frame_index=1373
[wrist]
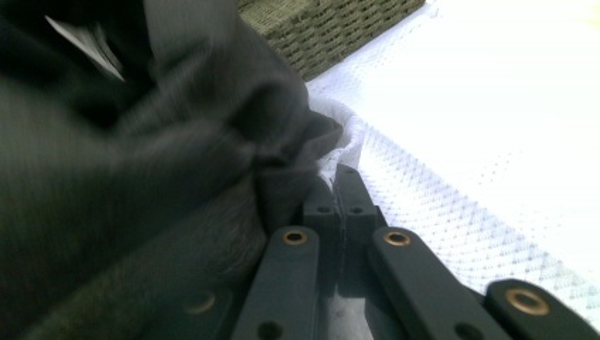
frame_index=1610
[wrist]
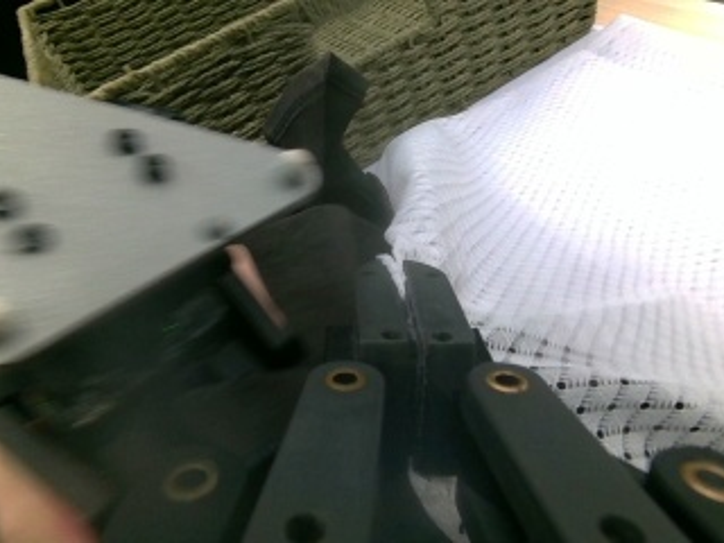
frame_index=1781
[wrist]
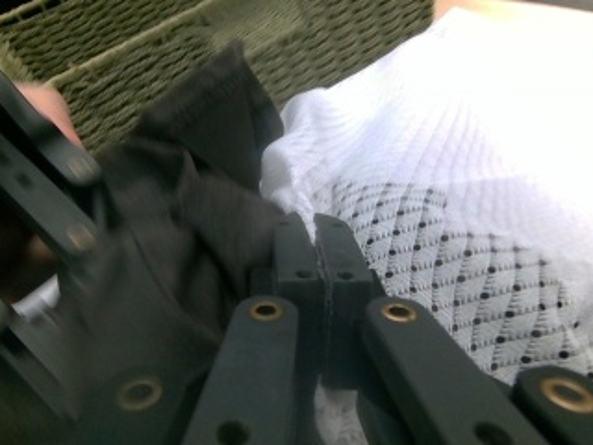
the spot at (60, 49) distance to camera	441 mm.
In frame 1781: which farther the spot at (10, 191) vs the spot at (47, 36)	The spot at (47, 36).
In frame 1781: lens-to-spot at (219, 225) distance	117 mm.
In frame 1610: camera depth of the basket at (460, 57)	335 mm.
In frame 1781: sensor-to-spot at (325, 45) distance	353 mm.
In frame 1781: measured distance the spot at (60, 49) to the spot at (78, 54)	20 mm.
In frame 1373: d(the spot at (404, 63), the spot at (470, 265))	202 mm.
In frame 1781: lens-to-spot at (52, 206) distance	87 mm.
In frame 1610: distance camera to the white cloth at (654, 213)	256 mm.
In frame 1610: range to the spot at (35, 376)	85 mm.
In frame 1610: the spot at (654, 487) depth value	67 mm.
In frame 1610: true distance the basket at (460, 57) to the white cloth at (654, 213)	164 mm.
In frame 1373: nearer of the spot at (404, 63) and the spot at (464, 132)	The spot at (464, 132).
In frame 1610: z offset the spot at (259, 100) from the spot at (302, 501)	223 mm.
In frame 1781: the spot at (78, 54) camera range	454 mm.
